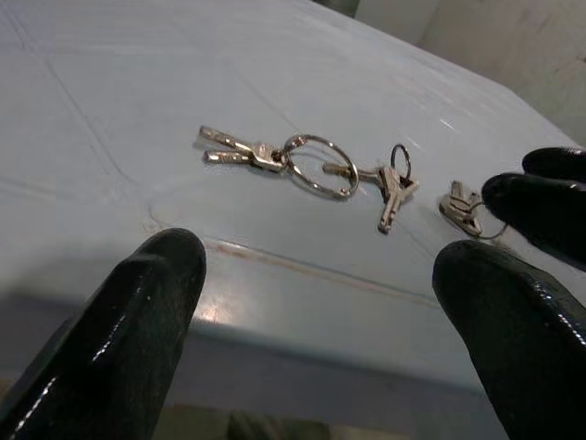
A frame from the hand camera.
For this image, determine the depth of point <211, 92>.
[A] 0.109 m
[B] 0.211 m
B
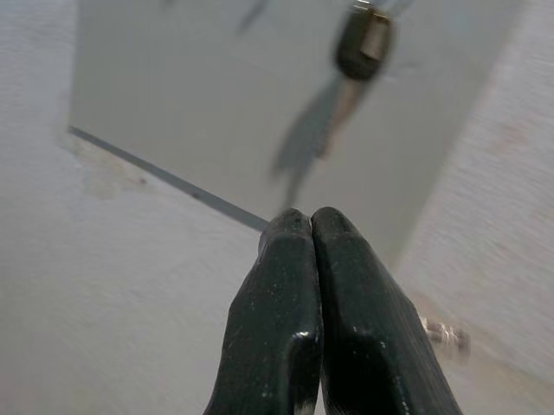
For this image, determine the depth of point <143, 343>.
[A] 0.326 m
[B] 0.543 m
A
